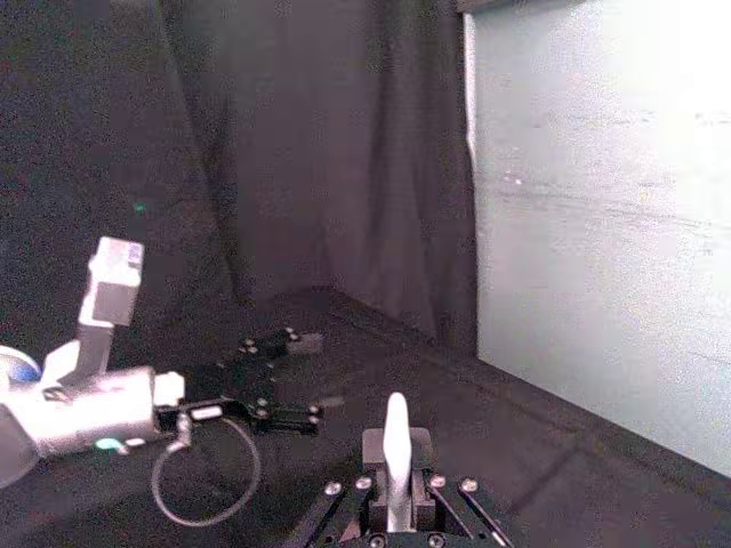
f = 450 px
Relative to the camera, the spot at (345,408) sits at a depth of 21.1 inches.
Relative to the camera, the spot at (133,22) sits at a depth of 24.9 inches.
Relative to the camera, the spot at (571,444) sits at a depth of 17.3 inches.
